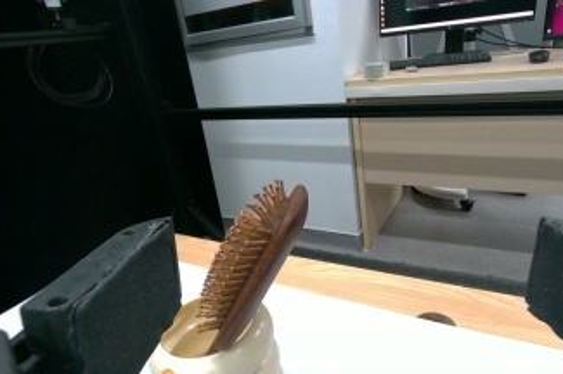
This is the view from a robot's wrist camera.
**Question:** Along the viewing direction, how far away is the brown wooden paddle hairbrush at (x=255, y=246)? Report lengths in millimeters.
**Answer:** 238 mm

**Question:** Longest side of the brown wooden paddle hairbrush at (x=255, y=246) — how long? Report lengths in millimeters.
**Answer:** 108 mm

